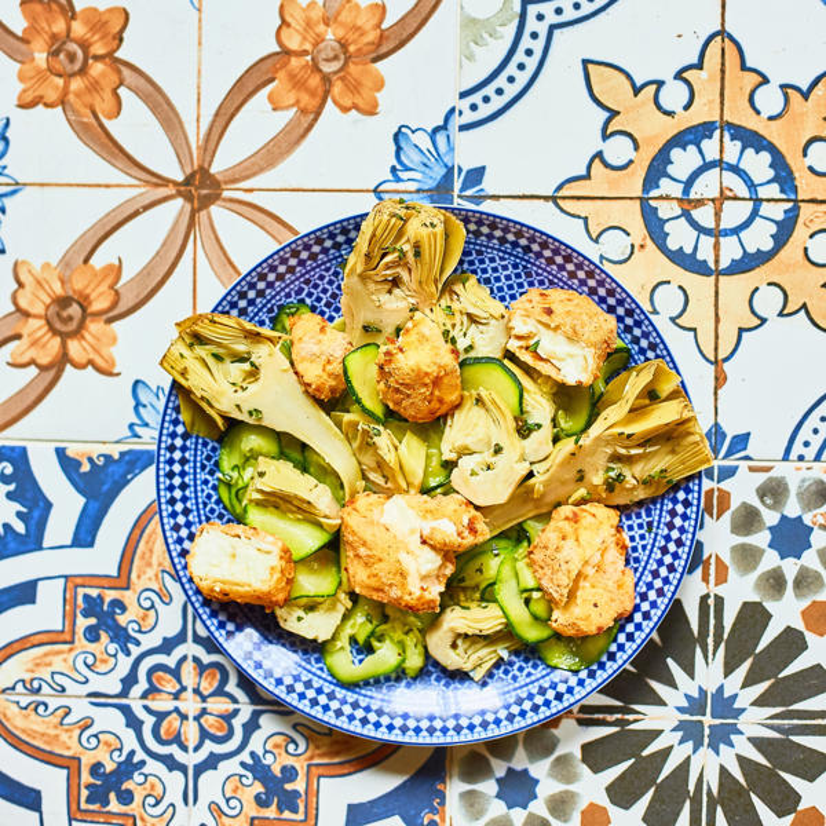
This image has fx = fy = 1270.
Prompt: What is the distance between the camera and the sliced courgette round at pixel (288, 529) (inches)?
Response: From the viewpoint of this photo, the sliced courgette round at pixel (288, 529) is 24.4 in away.

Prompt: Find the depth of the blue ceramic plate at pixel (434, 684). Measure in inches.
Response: The estimated depth of the blue ceramic plate at pixel (434, 684) from the camera is 25.0 in.

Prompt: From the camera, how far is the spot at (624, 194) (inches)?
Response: Relative to the camera, the spot at (624, 194) sits at a depth of 25.8 in.

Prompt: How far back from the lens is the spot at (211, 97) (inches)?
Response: The distance from the camera to the spot at (211, 97) is 26.1 in.

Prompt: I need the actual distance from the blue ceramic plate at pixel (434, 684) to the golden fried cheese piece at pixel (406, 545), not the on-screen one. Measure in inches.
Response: The direct distance between the blue ceramic plate at pixel (434, 684) and the golden fried cheese piece at pixel (406, 545) works out to 3.5 in.

